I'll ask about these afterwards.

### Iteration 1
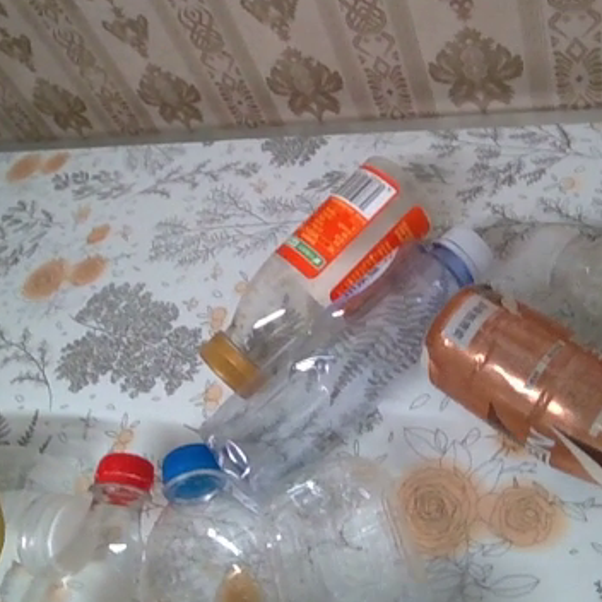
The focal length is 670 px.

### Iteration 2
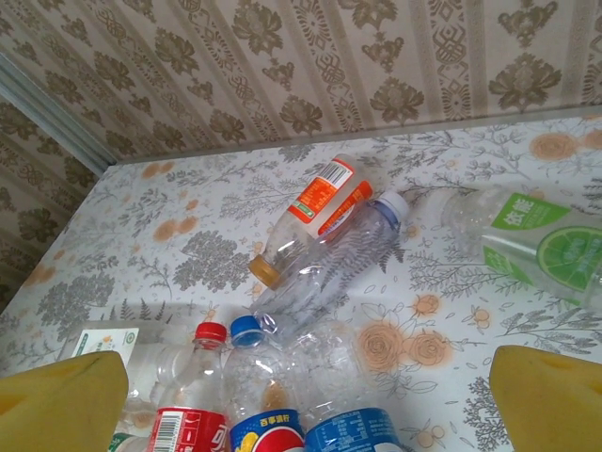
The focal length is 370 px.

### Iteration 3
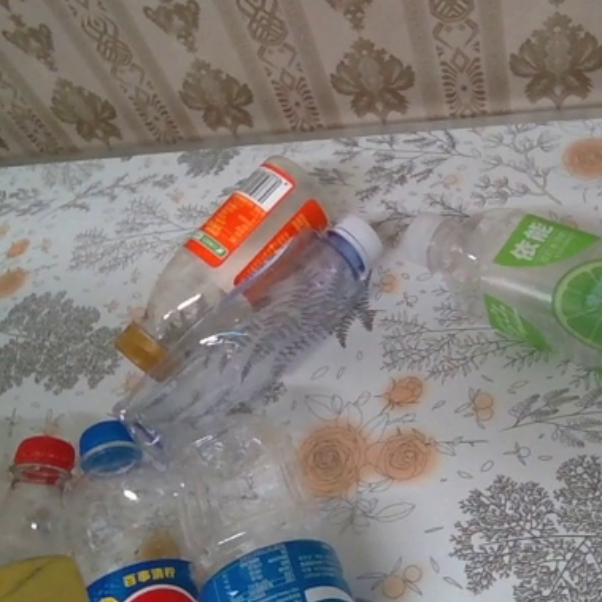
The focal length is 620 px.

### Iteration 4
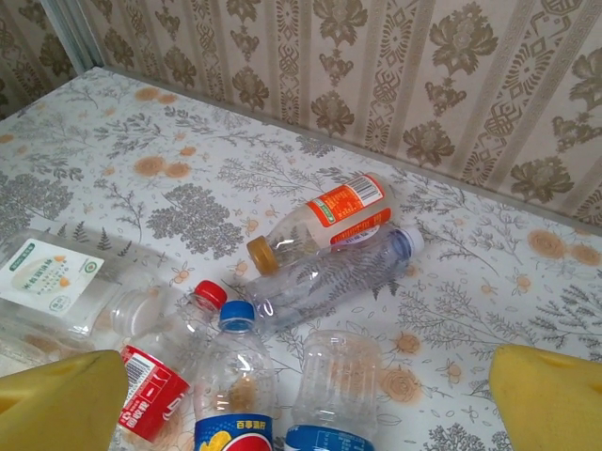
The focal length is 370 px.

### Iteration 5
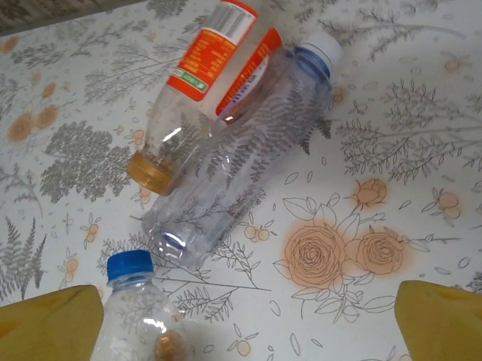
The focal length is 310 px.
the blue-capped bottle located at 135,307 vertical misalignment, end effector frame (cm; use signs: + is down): 9
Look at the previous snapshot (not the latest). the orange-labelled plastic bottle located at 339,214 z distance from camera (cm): 37
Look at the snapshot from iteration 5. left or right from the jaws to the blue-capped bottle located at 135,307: left
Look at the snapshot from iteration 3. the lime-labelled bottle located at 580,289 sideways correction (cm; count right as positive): 9
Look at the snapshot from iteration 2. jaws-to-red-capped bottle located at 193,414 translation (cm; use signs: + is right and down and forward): [-9, 19, 13]
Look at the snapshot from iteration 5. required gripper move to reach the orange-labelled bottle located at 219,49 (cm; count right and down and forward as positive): [-2, -6, 16]
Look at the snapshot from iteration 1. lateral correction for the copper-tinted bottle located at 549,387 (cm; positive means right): 10
